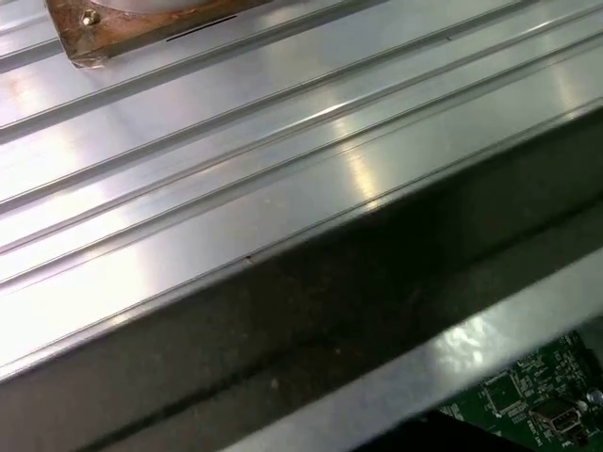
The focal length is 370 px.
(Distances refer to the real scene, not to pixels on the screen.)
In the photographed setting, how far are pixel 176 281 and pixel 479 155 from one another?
19.1 cm

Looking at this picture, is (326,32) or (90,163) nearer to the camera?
(90,163)

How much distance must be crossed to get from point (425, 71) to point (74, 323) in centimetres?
24.6

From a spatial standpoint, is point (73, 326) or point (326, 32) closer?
point (73, 326)

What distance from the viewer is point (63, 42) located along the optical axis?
20.3 cm

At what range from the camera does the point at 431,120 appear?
22.5cm

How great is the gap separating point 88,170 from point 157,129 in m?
0.044

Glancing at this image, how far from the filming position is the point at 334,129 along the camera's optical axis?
21.8cm

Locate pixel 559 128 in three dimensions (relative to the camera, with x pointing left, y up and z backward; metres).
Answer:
(-0.161, 0.064, -0.230)

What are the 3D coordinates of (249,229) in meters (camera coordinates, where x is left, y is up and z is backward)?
(0.029, 0.001, -0.208)

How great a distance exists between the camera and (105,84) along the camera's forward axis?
0.209 m

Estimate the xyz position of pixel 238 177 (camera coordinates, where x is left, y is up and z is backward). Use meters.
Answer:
(0.035, 0.030, -0.210)

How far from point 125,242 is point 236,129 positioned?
87 mm

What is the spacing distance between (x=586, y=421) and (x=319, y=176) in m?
0.183

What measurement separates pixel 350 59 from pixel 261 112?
0.064 meters

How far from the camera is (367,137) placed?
0.723ft

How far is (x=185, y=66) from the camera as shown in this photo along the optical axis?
21.4cm

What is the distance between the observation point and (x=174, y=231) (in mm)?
204

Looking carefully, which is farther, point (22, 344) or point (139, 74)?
point (139, 74)

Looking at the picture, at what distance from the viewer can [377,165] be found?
0.717 feet

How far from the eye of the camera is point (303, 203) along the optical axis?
21.2 centimetres
